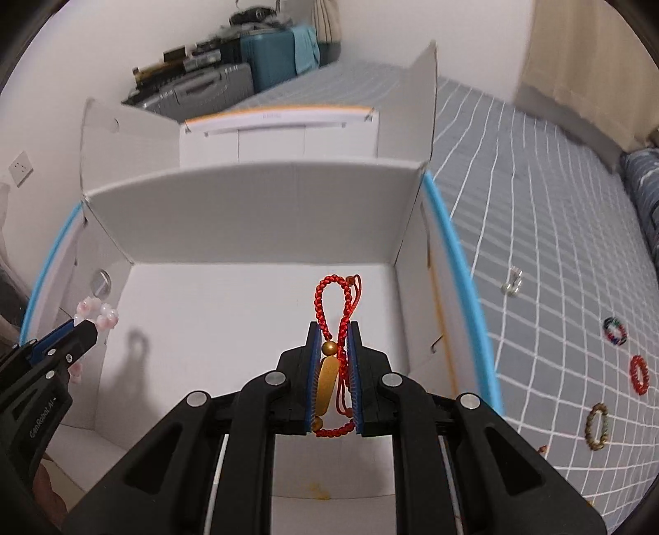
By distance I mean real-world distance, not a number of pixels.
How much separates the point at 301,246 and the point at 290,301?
0.053 metres

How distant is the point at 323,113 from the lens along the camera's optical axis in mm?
350

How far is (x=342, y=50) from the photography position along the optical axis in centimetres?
90.4

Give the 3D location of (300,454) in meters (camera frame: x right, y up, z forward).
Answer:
(-0.028, -0.144, 0.157)

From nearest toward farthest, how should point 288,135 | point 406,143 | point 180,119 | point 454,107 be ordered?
point 406,143 → point 288,135 → point 180,119 → point 454,107

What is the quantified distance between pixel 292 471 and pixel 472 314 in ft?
0.566

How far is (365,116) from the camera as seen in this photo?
354mm

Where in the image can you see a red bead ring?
(638,373)

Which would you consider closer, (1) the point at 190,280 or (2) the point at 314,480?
(2) the point at 314,480

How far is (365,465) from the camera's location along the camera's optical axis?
0.498ft

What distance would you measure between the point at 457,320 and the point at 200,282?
0.795 ft

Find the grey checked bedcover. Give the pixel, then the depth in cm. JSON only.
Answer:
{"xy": [536, 205], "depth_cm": 37.7}

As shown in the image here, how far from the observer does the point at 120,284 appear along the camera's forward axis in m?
0.227

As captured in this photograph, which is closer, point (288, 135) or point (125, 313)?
point (125, 313)

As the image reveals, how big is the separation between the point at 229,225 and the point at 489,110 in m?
0.957

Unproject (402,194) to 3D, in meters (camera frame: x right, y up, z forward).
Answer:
(0.051, 0.057, 0.187)

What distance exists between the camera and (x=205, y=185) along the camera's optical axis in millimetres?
174

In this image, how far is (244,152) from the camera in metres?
0.363

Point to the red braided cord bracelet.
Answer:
[336, 305]

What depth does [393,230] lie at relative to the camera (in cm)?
22.0
